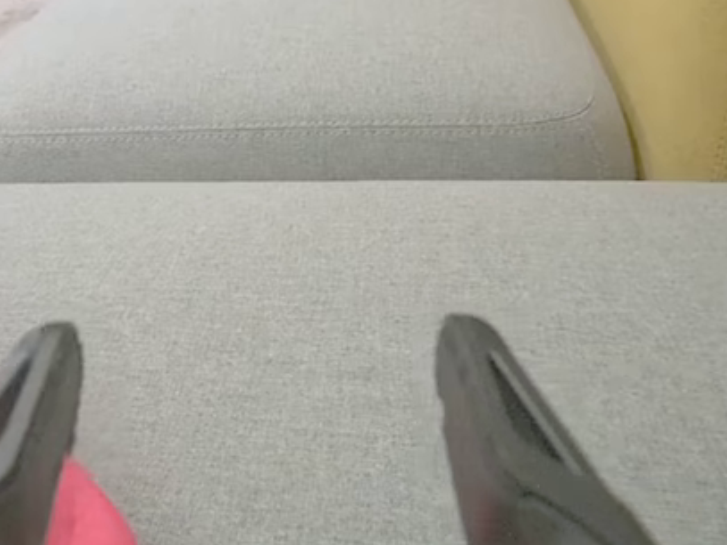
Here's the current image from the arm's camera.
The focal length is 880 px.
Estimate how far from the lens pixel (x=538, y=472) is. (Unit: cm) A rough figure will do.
Roughly 9 cm from the viewpoint.

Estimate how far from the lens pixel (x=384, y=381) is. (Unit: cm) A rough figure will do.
Roughly 32 cm from the viewpoint.

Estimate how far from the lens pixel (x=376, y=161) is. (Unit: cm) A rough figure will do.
Roughly 65 cm from the viewpoint.

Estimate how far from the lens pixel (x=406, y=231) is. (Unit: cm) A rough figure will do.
Roughly 43 cm from the viewpoint.

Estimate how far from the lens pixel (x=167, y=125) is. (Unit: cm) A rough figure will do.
Roughly 66 cm from the viewpoint.

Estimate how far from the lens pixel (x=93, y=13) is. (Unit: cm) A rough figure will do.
Roughly 80 cm from the viewpoint.

